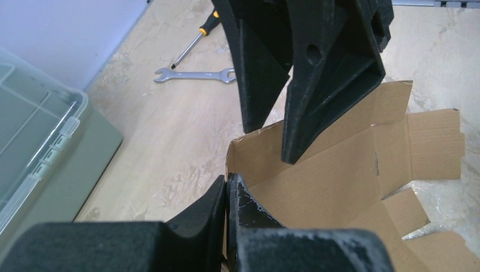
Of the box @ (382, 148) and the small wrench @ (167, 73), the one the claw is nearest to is the box.
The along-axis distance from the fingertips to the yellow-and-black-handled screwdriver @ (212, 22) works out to 43.4 cm.
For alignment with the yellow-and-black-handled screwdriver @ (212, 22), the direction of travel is left.
